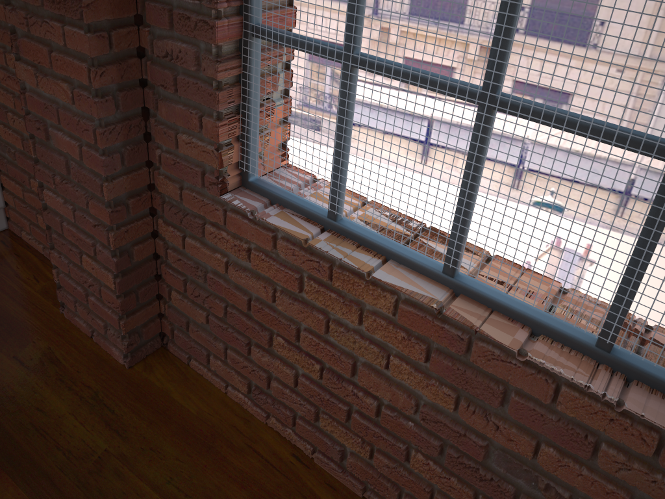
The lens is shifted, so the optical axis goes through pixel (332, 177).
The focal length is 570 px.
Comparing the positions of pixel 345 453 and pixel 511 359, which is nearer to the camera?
pixel 511 359

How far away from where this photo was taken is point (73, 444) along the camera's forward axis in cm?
157

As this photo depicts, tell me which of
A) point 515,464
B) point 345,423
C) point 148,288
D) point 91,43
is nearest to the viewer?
point 515,464

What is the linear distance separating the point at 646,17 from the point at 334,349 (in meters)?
3.58

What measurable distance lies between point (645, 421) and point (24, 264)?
2.14m

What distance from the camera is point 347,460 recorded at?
4.87ft

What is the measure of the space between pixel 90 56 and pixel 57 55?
15 centimetres

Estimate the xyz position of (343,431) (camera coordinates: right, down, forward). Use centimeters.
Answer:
(3, 65, 146)

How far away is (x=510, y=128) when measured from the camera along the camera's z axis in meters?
4.57

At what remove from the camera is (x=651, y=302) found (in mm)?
4598

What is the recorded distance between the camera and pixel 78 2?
1.30 meters

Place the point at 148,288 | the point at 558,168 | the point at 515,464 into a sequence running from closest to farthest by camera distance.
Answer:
the point at 515,464, the point at 148,288, the point at 558,168

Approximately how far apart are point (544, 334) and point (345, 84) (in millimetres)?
626

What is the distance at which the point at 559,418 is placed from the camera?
1.05 metres

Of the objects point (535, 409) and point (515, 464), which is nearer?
point (535, 409)

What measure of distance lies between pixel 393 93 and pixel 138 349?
11.6ft

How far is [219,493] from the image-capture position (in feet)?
4.85

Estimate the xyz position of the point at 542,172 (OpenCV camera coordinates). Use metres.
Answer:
(1.69, -0.04, 4.59)

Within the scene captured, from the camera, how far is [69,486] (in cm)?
146

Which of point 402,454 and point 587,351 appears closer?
point 587,351

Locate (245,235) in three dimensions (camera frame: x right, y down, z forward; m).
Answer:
(-0.22, 0.14, 1.42)

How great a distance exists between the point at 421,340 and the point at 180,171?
75 centimetres

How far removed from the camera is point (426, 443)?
1277 millimetres
